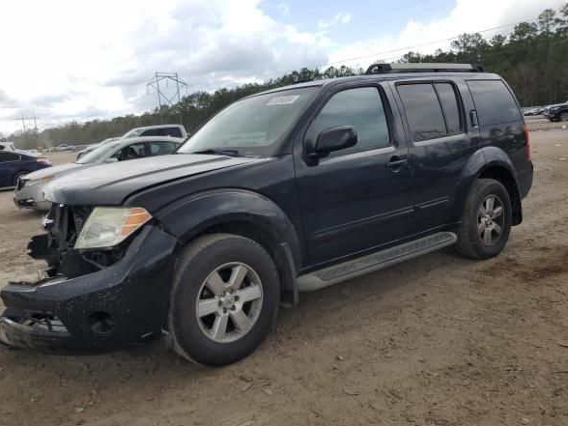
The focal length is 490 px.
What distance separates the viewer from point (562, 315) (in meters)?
3.56

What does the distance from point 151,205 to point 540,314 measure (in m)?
2.86

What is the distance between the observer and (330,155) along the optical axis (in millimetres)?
3634

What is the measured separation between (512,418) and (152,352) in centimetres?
193

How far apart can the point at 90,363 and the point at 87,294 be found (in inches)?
35.3

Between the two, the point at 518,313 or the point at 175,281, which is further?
the point at 518,313

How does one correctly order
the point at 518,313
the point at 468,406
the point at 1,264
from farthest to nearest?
1. the point at 1,264
2. the point at 518,313
3. the point at 468,406

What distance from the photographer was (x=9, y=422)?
8.61 ft

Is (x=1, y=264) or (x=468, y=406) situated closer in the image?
(x=468, y=406)

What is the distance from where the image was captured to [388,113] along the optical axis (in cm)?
409

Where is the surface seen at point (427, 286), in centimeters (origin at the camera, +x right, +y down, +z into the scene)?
(125, 64, 430)

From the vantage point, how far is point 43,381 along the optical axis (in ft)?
9.99

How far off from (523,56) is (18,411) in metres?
87.0

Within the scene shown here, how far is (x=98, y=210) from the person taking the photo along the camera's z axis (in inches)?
113

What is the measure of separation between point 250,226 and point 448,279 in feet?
7.06

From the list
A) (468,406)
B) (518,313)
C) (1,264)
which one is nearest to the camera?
(468,406)

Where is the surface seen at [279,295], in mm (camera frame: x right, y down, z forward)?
(-29, 550, 3276)

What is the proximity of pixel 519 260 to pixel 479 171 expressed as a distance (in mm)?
1001

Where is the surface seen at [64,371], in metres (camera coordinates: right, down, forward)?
(-1.43, 1.03, 3.16)

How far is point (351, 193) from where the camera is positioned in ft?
12.1

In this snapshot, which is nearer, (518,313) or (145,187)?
(145,187)

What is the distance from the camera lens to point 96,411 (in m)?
2.69

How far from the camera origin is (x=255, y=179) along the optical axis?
324 cm
